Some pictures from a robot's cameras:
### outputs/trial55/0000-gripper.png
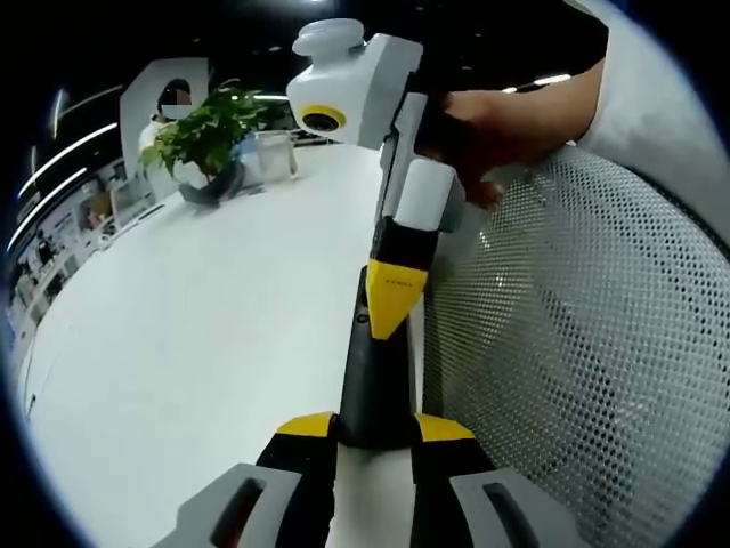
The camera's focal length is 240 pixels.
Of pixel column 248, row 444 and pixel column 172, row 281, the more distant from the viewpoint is pixel column 172, row 281.
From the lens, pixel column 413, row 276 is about 0.11 m away.
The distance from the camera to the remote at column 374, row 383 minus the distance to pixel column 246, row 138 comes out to -0.33 m.
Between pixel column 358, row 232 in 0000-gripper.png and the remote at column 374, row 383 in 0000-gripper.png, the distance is 0.21 m.
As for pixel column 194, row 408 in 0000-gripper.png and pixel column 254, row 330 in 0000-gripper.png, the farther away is pixel column 254, row 330 in 0000-gripper.png.
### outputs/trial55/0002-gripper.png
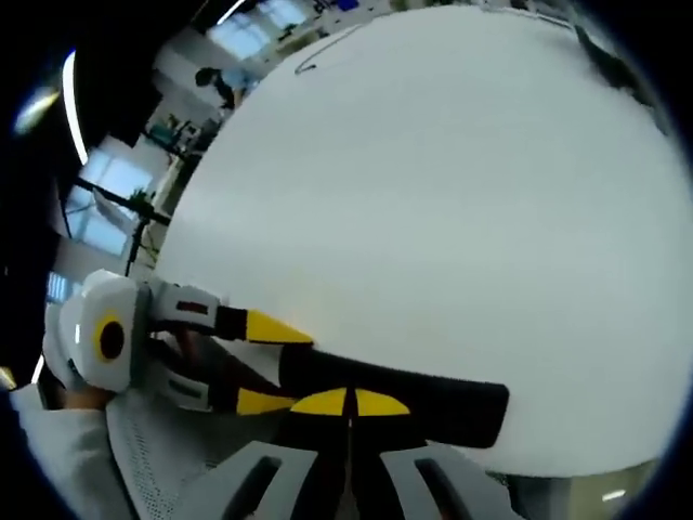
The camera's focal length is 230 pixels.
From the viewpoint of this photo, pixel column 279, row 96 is 0.41 m away.
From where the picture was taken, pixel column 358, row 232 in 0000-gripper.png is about 0.29 m away.
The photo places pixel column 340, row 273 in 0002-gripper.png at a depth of 0.17 m.
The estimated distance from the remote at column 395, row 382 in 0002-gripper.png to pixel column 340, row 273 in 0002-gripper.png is 0.09 m.
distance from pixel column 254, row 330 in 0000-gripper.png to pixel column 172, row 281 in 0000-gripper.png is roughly 0.18 m
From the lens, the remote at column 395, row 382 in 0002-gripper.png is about 0.12 m away.
